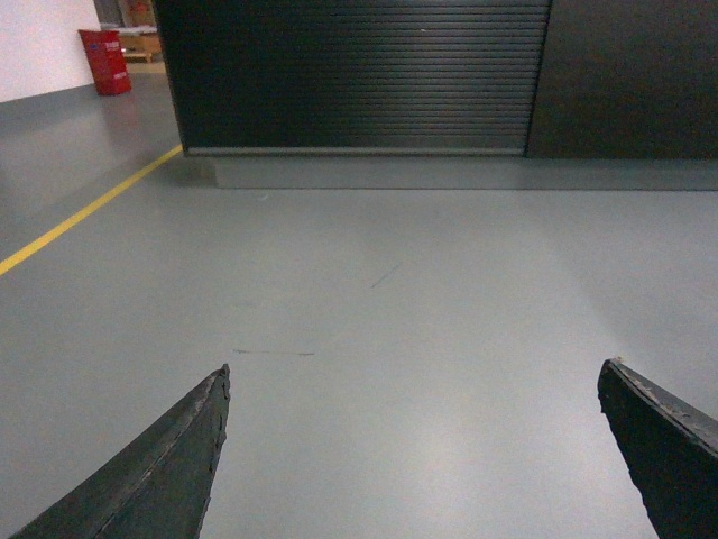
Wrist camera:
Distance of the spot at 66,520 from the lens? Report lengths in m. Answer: 0.06 meters.
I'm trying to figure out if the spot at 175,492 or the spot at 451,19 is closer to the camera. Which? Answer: The spot at 175,492.
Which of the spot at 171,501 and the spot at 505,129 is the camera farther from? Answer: The spot at 505,129.
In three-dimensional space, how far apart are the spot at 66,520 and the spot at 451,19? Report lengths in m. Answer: 1.77 meters.
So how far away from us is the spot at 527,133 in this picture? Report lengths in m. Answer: 1.71 meters.
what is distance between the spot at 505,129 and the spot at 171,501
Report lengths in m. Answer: 1.82 meters.
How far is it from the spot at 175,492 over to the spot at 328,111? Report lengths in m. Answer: 1.76 meters.
